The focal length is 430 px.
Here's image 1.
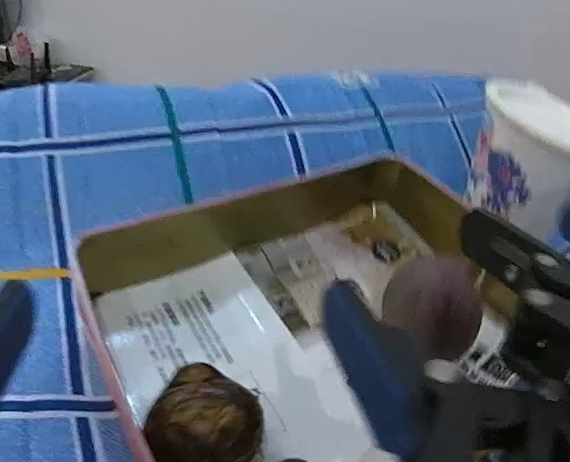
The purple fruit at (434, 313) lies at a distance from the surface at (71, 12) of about one hundred fifty-four centimetres.
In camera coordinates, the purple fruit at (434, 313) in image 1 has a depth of seventeen centimetres.
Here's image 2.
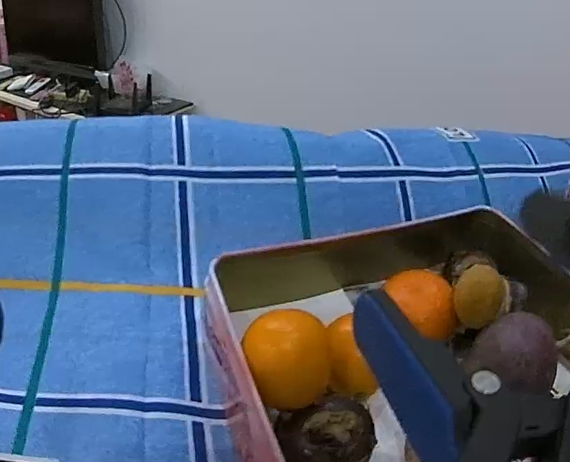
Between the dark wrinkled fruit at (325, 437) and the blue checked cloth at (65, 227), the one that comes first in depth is the dark wrinkled fruit.
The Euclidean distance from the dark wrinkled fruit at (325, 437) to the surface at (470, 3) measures one hundred fifteen centimetres.
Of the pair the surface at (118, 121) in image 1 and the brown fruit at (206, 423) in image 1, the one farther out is the surface at (118, 121) in image 1.
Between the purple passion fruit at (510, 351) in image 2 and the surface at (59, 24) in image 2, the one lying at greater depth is the surface at (59, 24) in image 2.
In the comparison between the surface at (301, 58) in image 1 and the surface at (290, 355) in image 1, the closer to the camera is the surface at (290, 355) in image 1.
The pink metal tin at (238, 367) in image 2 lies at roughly fifteen centimetres from the camera.
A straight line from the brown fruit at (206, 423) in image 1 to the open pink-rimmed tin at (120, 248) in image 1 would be nine centimetres long.
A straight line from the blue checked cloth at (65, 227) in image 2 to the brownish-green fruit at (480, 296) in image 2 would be twenty-four centimetres long.
